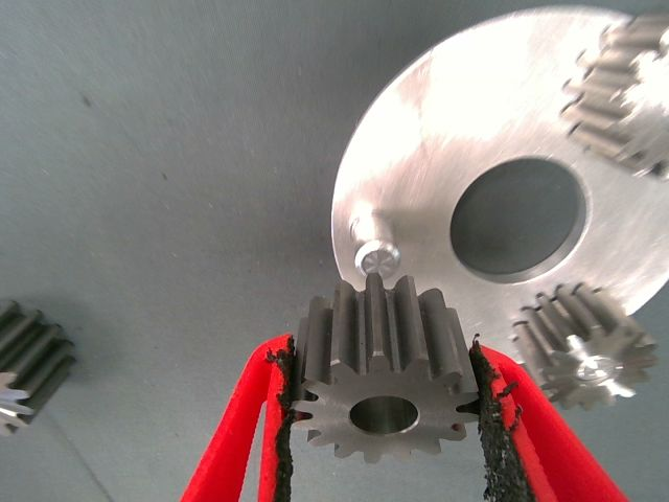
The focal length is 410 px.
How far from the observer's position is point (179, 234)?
160 mm

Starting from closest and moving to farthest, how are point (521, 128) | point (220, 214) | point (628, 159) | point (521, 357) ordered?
point (628, 159), point (521, 128), point (220, 214), point (521, 357)

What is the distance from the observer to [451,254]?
15.7 cm

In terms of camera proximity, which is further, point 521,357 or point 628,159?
point 521,357

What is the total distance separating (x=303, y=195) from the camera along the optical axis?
0.502 feet

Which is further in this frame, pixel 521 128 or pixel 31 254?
pixel 31 254

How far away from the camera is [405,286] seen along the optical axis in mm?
92

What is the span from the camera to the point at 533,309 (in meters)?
0.166

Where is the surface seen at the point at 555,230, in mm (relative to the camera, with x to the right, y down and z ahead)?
(85, -10, 161)

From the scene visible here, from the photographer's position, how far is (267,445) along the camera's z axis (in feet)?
0.241

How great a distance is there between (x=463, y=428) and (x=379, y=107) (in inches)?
3.86

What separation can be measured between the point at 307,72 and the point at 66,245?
116 millimetres

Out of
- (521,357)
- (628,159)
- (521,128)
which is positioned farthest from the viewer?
(521,357)

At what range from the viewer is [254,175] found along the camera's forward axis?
0.490 feet

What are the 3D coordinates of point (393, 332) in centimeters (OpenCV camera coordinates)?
(1.1, 1.6, 8.5)

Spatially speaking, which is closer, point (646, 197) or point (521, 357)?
point (646, 197)

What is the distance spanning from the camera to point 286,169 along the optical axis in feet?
0.487

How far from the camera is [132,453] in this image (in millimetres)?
221

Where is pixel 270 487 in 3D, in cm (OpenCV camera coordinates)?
(-1.2, 3.9, 6.8)

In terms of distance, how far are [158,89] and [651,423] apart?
28.1 cm

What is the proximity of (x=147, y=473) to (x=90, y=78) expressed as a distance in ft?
0.681

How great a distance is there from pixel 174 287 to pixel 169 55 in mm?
89

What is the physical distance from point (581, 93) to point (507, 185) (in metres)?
0.038
